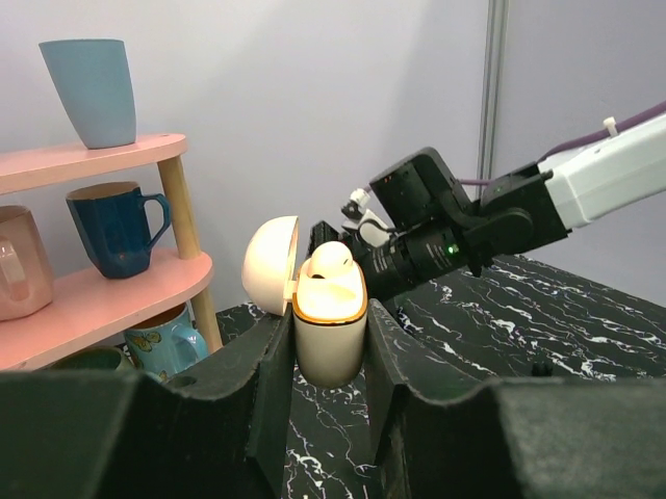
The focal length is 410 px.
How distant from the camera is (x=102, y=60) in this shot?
0.408 meters

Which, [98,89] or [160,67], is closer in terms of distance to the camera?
[98,89]

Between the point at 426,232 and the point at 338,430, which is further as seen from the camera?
the point at 338,430

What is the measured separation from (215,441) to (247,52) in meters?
0.734

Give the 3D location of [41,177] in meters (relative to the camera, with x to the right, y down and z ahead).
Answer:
(-0.259, -0.067, 0.354)

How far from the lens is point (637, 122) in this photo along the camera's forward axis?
0.312m

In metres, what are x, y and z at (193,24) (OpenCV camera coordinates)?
(-0.220, -0.356, 0.623)

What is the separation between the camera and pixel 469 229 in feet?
1.167

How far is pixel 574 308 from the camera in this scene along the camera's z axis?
2.392ft

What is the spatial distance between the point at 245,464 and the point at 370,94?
2.775ft

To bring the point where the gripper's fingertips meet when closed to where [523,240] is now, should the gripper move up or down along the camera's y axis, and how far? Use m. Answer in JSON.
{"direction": "up", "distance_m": 0.030}

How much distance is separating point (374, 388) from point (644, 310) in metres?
0.813

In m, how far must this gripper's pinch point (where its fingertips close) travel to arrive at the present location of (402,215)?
0.250

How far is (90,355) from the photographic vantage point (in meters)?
0.507

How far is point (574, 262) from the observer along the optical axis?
0.885 meters

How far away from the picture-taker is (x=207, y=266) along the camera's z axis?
54.1 cm

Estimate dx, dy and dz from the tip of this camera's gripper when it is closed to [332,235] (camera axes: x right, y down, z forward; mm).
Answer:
(0, -39, 296)

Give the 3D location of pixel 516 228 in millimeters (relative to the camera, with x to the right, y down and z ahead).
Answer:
(152, -21, 338)

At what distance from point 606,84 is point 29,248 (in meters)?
0.955

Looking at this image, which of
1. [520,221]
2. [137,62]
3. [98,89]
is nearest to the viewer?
[520,221]

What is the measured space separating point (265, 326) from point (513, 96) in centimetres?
100.3

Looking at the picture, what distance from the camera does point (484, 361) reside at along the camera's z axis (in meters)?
0.617

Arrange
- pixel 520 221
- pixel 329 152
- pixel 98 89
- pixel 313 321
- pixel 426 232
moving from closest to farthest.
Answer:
pixel 313 321 < pixel 520 221 < pixel 426 232 < pixel 98 89 < pixel 329 152

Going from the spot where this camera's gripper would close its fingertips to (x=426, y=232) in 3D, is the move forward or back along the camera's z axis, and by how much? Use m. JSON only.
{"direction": "forward", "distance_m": 0.236}

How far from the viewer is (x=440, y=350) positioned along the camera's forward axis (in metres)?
0.648

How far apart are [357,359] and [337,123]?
74.7 centimetres

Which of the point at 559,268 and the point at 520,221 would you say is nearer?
the point at 520,221
